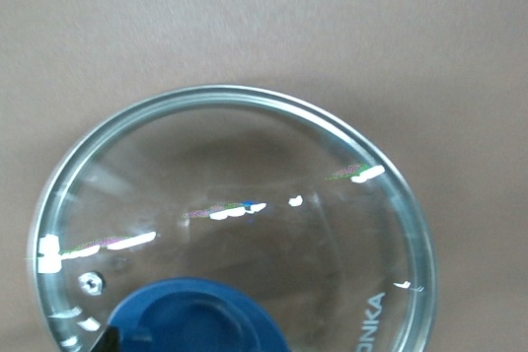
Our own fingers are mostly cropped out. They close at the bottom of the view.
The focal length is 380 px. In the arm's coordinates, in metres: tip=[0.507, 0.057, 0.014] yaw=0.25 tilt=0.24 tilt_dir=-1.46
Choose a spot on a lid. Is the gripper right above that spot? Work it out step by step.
Lid: pixel (241, 187)
Going straight down, the gripper lands at: (196, 310)
Offset right in the picture ≈ 0.020 m
Offset up in the picture ≈ 0.064 m
Picture right, in the arm's axes = (cos(yaw), sin(yaw)) = (cos(0.25), sin(0.25)) = (0.969, 0.247)
Picture up, in the arm's axes = (-sin(yaw), cos(yaw)) = (-0.247, 0.969)
Move = offset right × picture right + offset up × picture up = 0.020 × (0.969, 0.247) + 0.064 × (-0.247, 0.969) = (0.004, 0.067) m
Goal = tip + move = (0.507, 0.057) + (0.004, 0.067) = (0.511, 0.124) m
Length of the move = √(0.004² + 0.067²) = 0.067 m
Lined up (within 0.02 m)? 0.067 ≥ 0.02, so no
